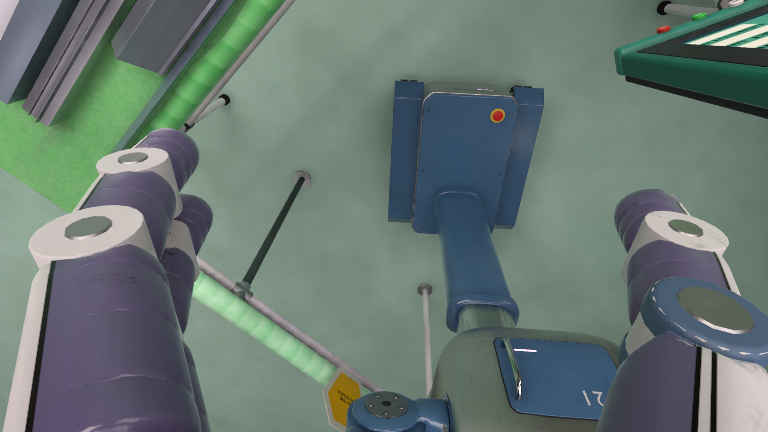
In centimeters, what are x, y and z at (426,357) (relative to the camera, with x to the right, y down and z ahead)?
(18.3, 61.1, 169.5)

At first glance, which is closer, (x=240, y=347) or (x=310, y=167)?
(x=310, y=167)

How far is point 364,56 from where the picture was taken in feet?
4.909

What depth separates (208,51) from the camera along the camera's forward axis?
706 mm

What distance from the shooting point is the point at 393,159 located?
149.2 cm

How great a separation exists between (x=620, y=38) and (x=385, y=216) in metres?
1.152

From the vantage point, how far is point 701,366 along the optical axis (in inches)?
2.43

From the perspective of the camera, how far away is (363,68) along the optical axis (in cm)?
151.9

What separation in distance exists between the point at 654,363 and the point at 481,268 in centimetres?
101.4

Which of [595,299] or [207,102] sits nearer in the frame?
[207,102]

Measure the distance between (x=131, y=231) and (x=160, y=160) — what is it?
0.034 meters

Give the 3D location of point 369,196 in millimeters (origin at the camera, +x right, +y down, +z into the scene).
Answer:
(-67, -90, 1812)

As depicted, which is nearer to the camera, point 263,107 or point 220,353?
point 263,107

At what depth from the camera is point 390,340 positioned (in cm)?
230.6

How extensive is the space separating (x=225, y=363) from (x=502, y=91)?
228.7 cm

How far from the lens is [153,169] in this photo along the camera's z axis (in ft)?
0.316

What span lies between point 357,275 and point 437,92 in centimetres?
109.5

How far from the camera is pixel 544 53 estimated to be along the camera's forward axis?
4.771 feet

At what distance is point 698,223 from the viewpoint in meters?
0.103

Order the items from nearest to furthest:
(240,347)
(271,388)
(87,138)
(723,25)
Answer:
(723,25)
(87,138)
(240,347)
(271,388)

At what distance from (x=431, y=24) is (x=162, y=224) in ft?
5.008

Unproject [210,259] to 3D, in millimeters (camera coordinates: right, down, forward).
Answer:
(-912, 229, 2064)

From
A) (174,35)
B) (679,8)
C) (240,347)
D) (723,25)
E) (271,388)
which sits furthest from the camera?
(271,388)
